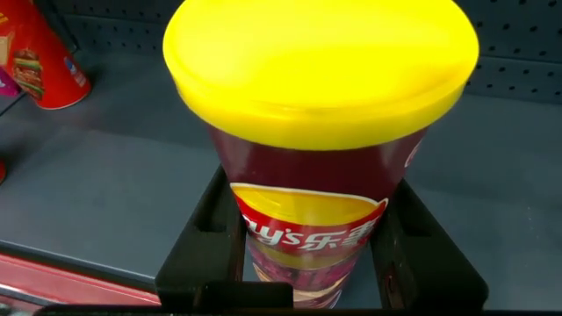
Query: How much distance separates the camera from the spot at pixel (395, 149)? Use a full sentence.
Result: Relative to the camera, the spot at pixel (395, 149) sits at a depth of 5.6cm.
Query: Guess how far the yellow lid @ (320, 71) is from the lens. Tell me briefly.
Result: The depth at the yellow lid @ (320, 71) is 5.1cm.
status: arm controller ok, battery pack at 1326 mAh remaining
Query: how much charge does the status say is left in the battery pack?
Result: 1326 mAh
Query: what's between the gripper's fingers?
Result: a chip can with a yellow lid
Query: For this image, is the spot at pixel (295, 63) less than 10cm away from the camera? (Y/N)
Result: Y
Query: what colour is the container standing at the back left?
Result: mostly red
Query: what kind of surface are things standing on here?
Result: they're on a dark grey shelf with a perforated back panel.
